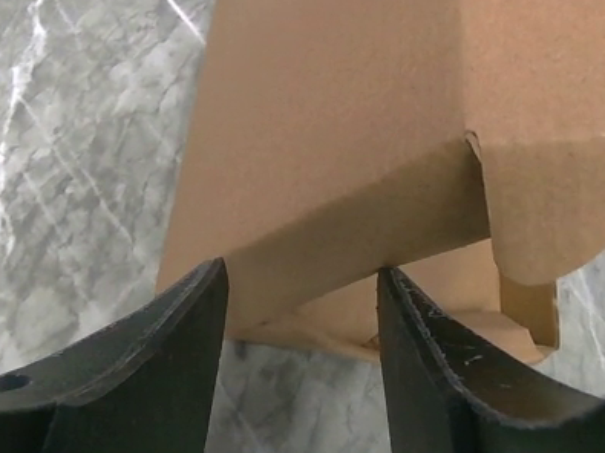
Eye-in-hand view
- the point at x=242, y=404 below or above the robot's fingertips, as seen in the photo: below
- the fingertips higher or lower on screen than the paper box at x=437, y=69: lower
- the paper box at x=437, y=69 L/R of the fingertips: right
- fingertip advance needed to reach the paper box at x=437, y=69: 0.7in
